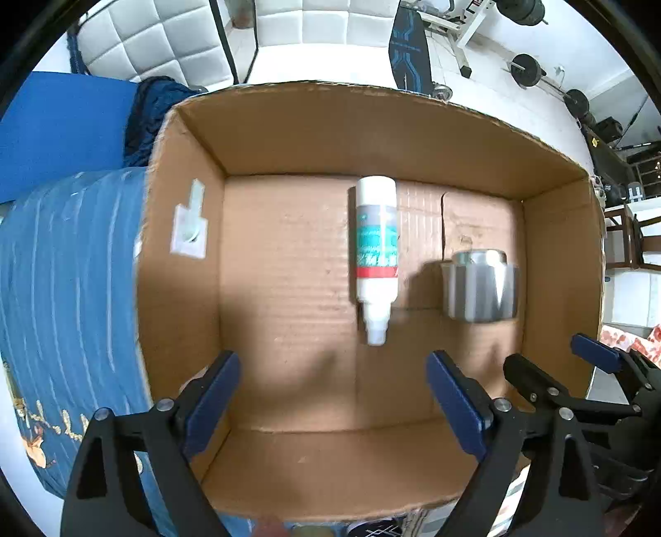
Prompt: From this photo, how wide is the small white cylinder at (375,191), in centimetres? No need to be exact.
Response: 3 cm.

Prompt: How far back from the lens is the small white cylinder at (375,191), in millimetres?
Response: 180 mm.

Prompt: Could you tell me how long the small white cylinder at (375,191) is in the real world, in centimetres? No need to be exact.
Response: 13 cm.

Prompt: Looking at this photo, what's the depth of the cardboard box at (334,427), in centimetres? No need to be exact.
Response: 21 cm.

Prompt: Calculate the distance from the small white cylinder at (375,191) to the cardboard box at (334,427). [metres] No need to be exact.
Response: 0.21 m.

